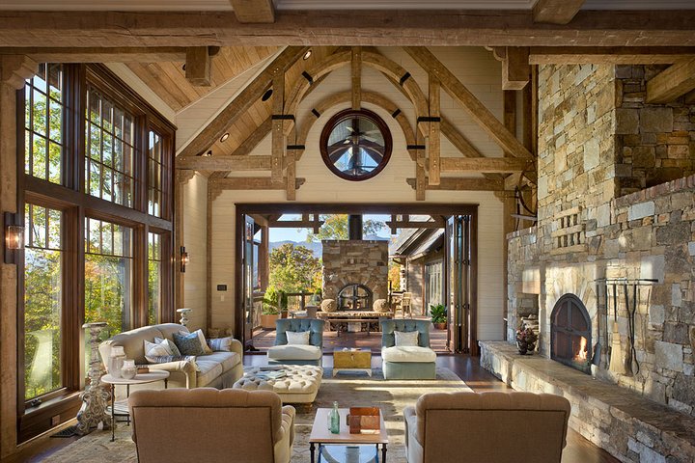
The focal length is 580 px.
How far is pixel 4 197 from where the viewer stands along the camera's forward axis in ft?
16.4

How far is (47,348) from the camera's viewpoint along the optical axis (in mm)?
5941

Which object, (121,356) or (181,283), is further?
(181,283)

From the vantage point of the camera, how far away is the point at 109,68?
22.8 ft

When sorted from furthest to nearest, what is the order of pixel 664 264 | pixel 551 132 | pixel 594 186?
pixel 551 132
pixel 594 186
pixel 664 264

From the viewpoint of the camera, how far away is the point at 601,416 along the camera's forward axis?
512 cm

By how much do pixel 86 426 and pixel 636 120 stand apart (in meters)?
6.20

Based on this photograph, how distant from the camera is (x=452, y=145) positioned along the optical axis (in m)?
11.1

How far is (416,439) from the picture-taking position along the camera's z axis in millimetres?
3848

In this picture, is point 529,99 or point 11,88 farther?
point 529,99

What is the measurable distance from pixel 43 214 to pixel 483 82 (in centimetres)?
810

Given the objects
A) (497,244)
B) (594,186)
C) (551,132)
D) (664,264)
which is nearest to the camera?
(664,264)

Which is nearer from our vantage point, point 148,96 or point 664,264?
point 664,264

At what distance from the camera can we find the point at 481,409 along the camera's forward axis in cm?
362

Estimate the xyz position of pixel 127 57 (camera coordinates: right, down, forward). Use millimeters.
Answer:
(-1926, -1528, 5078)

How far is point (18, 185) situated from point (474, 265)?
811 cm

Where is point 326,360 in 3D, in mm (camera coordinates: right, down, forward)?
(-374, 2320, 10422)

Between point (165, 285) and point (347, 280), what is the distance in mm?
7477

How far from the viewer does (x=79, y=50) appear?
16.5ft

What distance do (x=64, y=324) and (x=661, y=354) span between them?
19.2 feet

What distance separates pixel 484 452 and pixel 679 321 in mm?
2175

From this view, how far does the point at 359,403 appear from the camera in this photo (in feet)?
22.8

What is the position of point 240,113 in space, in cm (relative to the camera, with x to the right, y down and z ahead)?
(-177, -197, 963)
